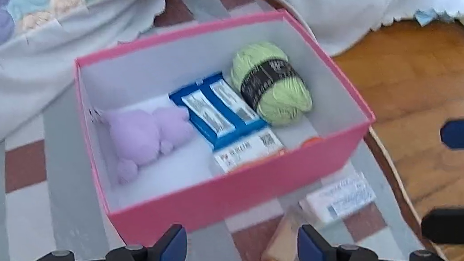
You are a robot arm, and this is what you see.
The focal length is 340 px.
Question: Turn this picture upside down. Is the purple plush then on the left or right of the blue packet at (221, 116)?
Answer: Right

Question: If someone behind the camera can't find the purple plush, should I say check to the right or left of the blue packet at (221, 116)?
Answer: Left

